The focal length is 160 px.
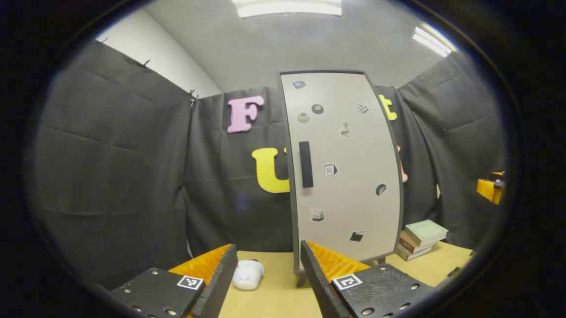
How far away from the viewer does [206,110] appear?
1313mm

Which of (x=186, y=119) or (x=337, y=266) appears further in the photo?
(x=186, y=119)

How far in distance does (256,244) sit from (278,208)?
1.178 feet

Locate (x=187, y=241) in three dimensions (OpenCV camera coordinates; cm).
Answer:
(-75.5, 76.1, 93.7)

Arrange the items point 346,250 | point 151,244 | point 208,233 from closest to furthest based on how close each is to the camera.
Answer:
point 346,250 → point 151,244 → point 208,233

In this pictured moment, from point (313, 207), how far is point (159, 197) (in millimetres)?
971

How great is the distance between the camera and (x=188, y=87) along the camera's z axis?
185.4 centimetres

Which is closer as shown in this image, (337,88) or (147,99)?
(337,88)

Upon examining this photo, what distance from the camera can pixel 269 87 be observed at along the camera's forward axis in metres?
1.349

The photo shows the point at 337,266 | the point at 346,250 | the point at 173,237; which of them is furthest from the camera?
the point at 173,237

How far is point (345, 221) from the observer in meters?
0.470

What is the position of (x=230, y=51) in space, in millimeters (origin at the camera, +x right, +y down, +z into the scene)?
(-831, -2130, 2013)

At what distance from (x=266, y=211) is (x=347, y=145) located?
75.4 cm

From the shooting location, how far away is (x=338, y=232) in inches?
18.22

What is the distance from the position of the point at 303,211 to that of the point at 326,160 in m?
0.213

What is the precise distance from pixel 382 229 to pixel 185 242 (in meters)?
1.238

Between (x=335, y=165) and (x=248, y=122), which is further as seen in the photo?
(x=248, y=122)

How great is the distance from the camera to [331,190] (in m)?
0.508

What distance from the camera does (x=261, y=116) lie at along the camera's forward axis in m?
1.258

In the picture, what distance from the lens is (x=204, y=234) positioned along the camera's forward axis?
0.975 metres

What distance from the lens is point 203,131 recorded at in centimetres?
124.2

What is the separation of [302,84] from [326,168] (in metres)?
0.432

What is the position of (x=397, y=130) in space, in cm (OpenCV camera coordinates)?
(94.2, -27.2, 103.7)
